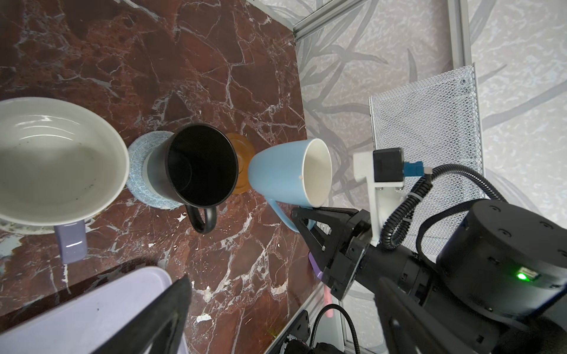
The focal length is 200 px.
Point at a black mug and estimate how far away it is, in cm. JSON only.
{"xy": [190, 171], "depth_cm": 30.8}
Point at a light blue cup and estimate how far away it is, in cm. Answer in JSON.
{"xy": [290, 171], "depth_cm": 23.8}
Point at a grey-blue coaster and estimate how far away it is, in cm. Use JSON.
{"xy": [144, 144], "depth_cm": 26.7}
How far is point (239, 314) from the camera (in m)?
0.374
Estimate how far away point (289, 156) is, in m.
0.246
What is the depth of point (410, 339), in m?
0.071
